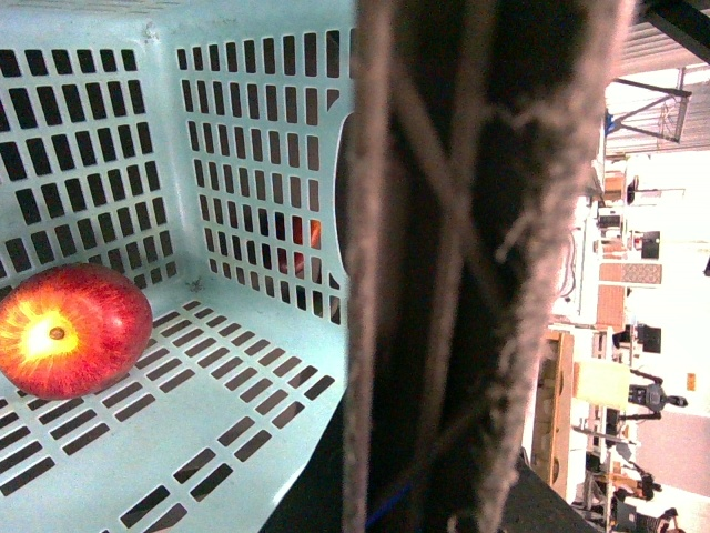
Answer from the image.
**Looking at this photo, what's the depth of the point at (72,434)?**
25.1 cm

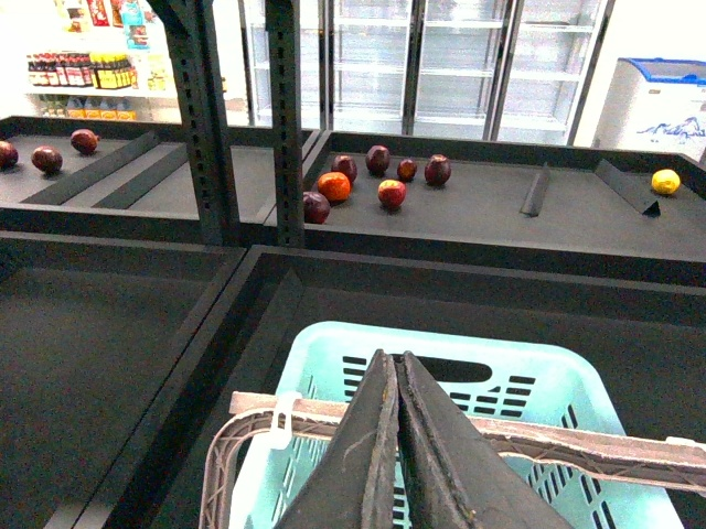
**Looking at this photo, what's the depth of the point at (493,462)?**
6.6 cm

